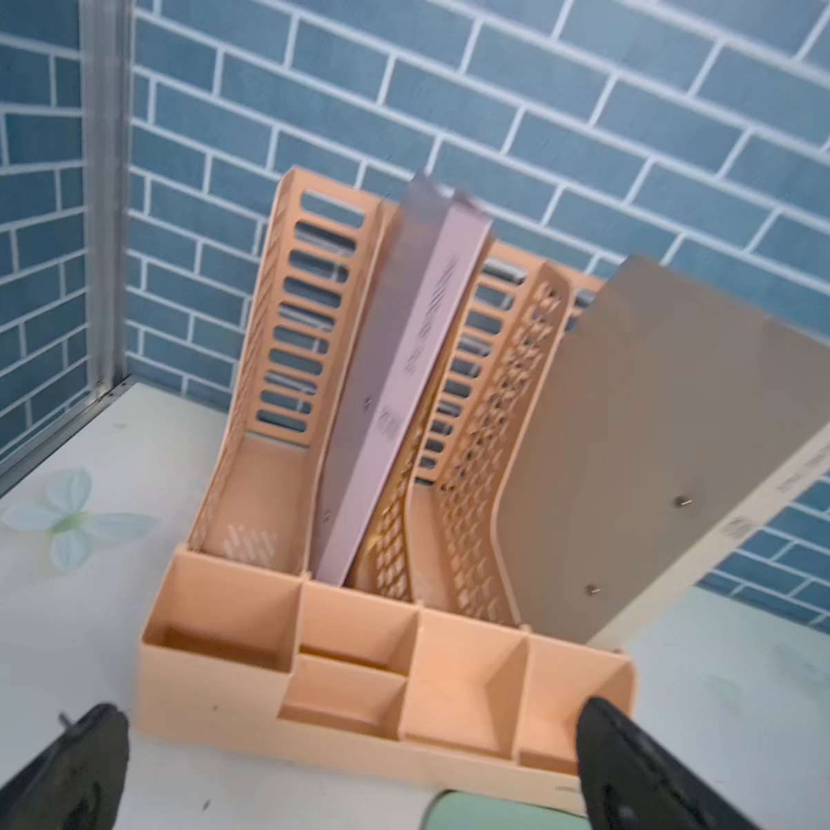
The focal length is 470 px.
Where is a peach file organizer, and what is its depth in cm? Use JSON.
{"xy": [288, 667], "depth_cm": 26.8}
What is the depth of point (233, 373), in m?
0.584
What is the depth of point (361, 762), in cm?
29.7
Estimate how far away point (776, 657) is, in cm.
53.1
